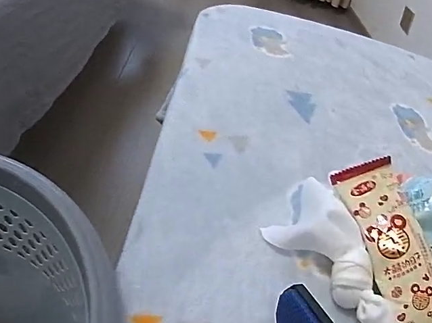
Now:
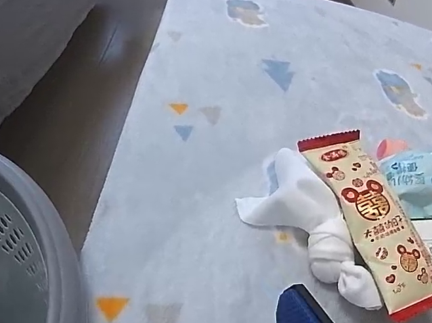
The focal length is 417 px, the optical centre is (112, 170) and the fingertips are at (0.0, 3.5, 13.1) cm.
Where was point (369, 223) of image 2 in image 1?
[389, 262]
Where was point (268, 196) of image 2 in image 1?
[294, 224]
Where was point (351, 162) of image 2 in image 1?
[378, 195]
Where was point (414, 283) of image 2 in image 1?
[422, 320]
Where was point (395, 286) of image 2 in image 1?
out of view
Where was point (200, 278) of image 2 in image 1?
[230, 298]
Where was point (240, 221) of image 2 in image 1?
[267, 245]
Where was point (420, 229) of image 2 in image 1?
out of view
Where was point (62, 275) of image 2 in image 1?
[104, 292]
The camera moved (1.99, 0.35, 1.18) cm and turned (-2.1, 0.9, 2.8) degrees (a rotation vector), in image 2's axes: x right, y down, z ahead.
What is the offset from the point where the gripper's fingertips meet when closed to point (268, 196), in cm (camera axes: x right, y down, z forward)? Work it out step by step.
Same point in image 1: (294, 224)
Lens distortion: too large to triangulate
Depth by eye ≈ 24.2 cm
Right of the camera ≈ 9.5 cm
Down from the camera ≈ 1.6 cm
From the fingertips = (right, down, depth) - fingertips = (9.5, 1.6, 24.2) - (0.0, 3.5, 13.1) = (9.5, -1.9, 11.1) cm
Between the fingers? no
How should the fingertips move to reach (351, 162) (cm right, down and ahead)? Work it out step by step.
Same point in image 1: (378, 195)
Lens distortion: too large to triangulate
Depth by eye ≈ 22.3 cm
Right of the camera ≈ 14.4 cm
Down from the camera ≈ -0.5 cm
From the fingertips = (right, down, depth) - fingertips = (14.4, -0.5, 22.3) - (0.0, 3.5, 13.1) = (14.4, -4.0, 9.2) cm
Between the fingers? no
